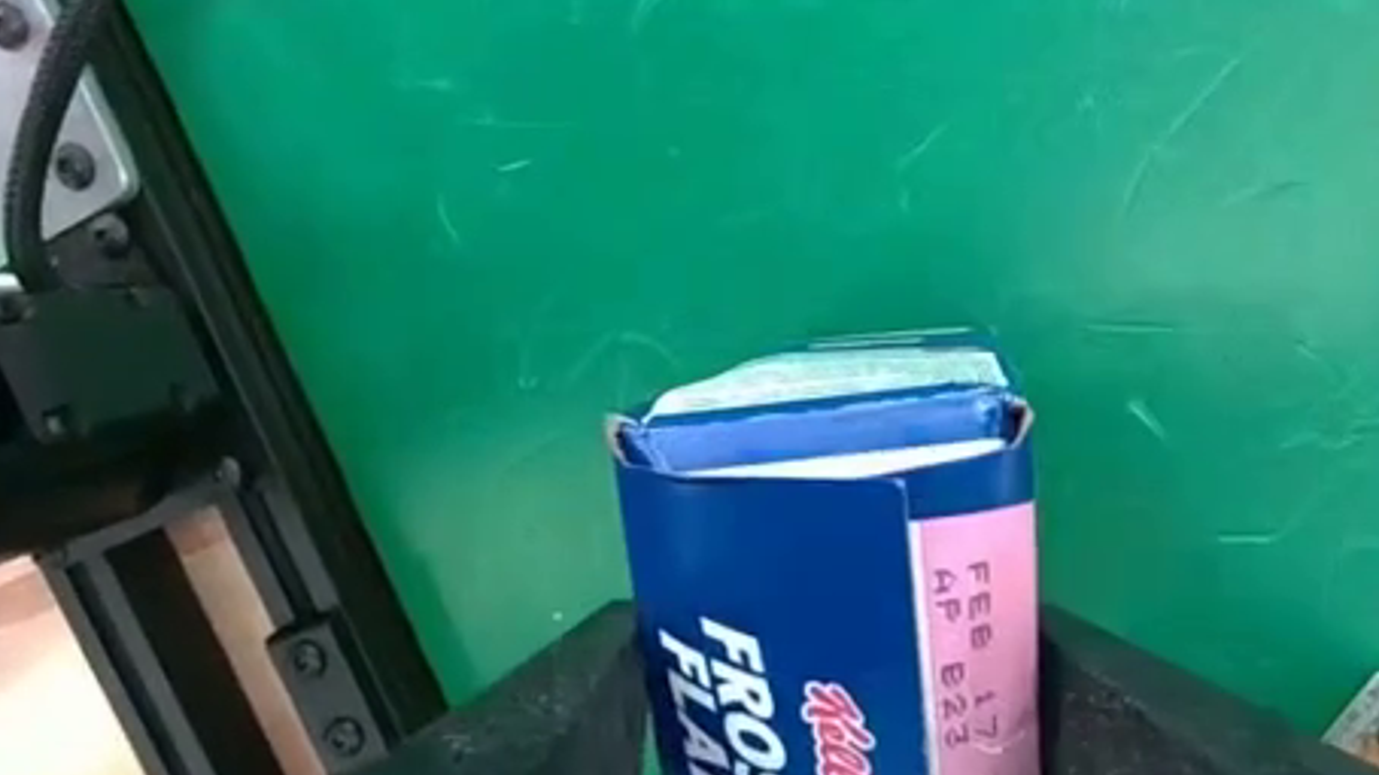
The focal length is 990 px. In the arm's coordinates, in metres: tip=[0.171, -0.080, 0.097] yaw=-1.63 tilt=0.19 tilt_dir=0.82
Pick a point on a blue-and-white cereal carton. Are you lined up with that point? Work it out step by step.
Blue-and-white cereal carton: pixel (824, 673)
Going straight down, the gripper lands at: (834, 642)
Gap right in the picture ≈ 0.000 m
Gap up in the picture ≈ 0.005 m, after correcting for the viewing angle (in raw pixels, the point is below the landing spot)
Picture right, in the arm's axes = (cos(yaw), sin(yaw)) = (cos(-1.63), sin(-1.63)) = (-0.059, -0.998)
Picture up, in the arm's axes = (-sin(yaw), cos(yaw)) = (0.998, -0.059)
Move = gap right × picture right + gap up × picture up = 0.000 × (-0.059, -0.998) + 0.005 × (0.998, -0.059) = (0.005, 0.000) m
Target = tip + move = (0.171, -0.080) + (0.005, 0.000) = (0.176, -0.080) m
Length of the move = √(0.005² + 0.000²) = 0.005 m
Lined up (within 0.02 m)? 0.005 < 0.02, so yes
